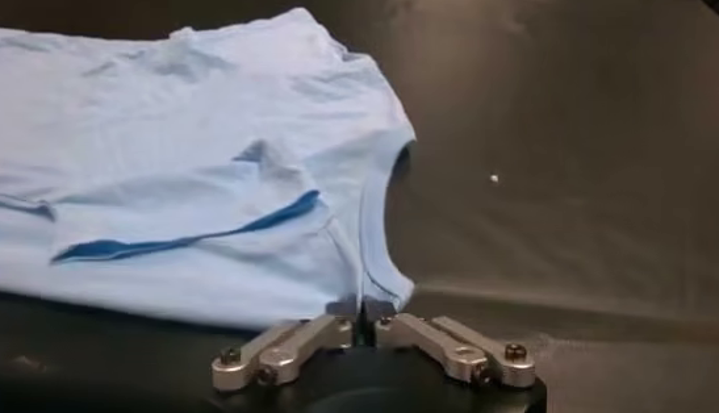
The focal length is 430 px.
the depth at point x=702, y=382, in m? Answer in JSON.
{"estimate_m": 0.234}

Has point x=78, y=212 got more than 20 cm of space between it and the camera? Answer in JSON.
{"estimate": true}

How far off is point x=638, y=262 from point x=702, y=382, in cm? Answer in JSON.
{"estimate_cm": 7.6}

